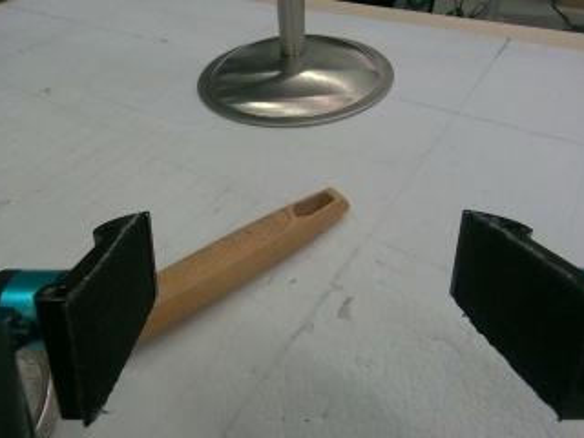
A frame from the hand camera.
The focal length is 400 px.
Is it the case that the point at (135, 417) lies farther from the camera than the point at (437, 130)? Reply YES or NO.
NO
Would you say the point at (437, 83) or the point at (198, 214) is farther from the camera?
the point at (437, 83)
How far does the camera sit from the point at (338, 393)?
13 centimetres
